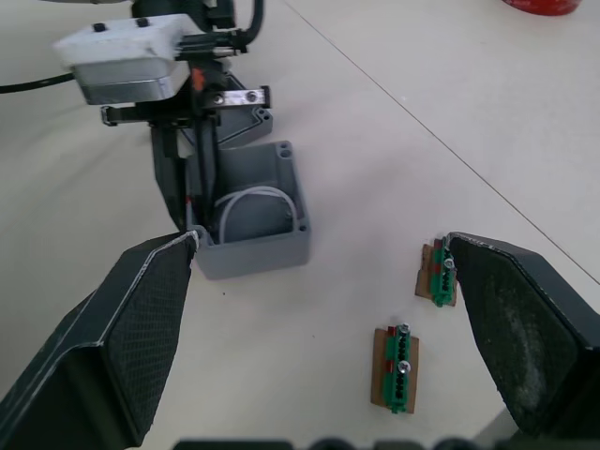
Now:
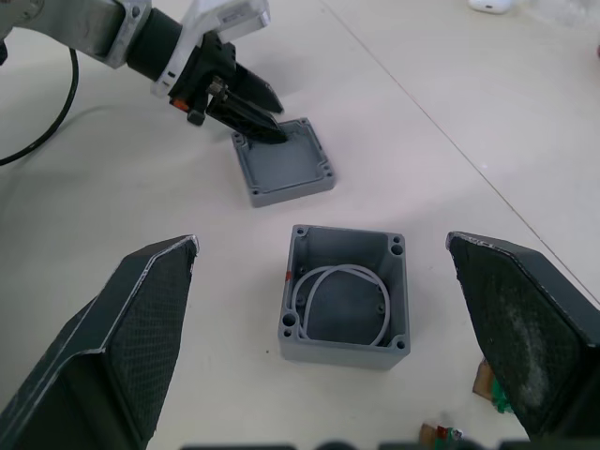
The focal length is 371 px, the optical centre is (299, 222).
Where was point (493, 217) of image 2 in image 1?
[418, 144]
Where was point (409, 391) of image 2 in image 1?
[360, 303]
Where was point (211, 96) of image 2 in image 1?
moved
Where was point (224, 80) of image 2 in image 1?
moved
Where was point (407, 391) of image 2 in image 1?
[358, 304]
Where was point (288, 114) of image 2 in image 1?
hidden
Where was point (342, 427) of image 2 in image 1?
[305, 344]
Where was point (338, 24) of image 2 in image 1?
out of view
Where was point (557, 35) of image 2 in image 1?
out of view
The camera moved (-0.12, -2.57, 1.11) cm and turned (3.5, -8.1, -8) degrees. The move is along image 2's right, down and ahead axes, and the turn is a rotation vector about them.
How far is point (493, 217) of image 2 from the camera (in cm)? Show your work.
Match in image 1: (418, 144)
Lens distortion: small
With the camera's turn undone = (418, 144) rotated by (-3.5, 8.1, 8) degrees = (486, 185)
Disparity in y = 185 − 217 = -32 px
Pixels from centre = 185 − 222 = -37 px
Depth = (focal length × move down − pixels from centre × move ahead) ÷ disparity = (371 × (-2.57) − (-37) × 1.11) ÷ (-32) = (-953.47 − (-41.07)) ÷ (-32) = -912.4 ÷ (-32) = 28.5 cm
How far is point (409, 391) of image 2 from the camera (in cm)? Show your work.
Match in image 1: (360, 303)
Lens distortion: small
With the camera's turn undone = (360, 303) rotated by (-3.5, 8.1, 8) degrees = (403, 342)
Disparity in y = 342 − 391 = -49 px
Pixels from centre = 342 − 222 = 120 px
Depth = (focal length × move down − pixels from centre × move ahead) ÷ disparity = (371 × (-2.57) − 120 × 1.11) ÷ (-49) = (-953.47 − 133.2) ÷ (-49) = -1086.67 ÷ (-49) = 22.2 cm
